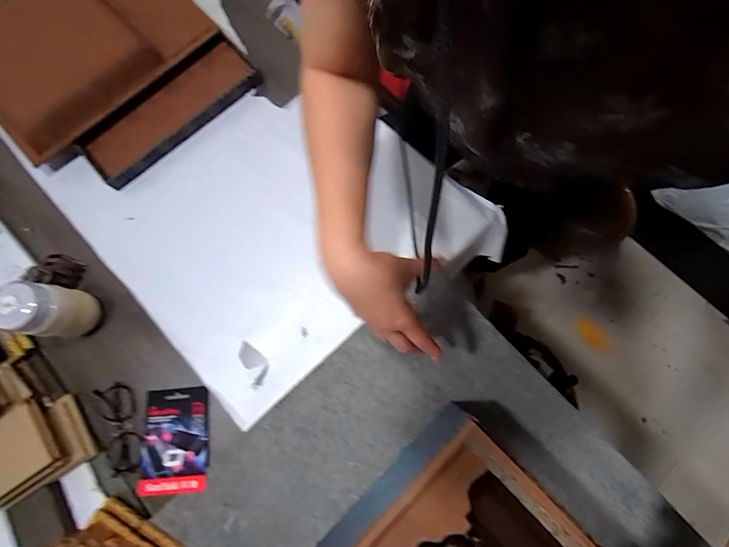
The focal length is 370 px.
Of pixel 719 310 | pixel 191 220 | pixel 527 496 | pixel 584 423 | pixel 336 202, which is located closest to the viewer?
pixel 336 202

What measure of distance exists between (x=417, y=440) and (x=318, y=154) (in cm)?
42.8

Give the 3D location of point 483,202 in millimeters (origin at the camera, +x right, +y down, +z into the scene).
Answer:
(213, -126, 656)

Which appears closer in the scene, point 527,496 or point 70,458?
point 527,496

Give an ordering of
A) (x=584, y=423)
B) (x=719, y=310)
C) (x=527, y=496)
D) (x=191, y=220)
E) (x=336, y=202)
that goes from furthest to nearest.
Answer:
(x=719, y=310) > (x=191, y=220) > (x=584, y=423) > (x=527, y=496) > (x=336, y=202)

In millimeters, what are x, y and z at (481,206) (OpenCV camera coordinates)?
(207, -120, 652)

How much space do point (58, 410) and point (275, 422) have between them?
0.352 meters

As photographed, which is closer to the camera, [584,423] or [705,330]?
[584,423]

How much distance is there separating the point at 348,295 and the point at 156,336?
0.461m

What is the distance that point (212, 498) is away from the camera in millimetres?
571

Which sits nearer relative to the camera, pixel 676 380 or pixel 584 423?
pixel 584 423

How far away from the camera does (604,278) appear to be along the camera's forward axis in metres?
1.348

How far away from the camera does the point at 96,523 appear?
530mm

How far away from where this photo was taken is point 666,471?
1212 millimetres

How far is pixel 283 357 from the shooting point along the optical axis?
24.26 inches

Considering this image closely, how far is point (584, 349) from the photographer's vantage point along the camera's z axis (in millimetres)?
1343

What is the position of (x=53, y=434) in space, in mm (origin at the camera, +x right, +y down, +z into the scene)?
(-484, 250, 594)

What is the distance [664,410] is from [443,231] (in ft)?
3.983

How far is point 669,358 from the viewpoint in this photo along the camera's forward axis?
128.7cm

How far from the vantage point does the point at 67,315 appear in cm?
58.2

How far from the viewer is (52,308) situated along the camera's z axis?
567 millimetres

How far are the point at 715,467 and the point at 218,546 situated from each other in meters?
1.495

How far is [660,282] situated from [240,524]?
1.511 meters
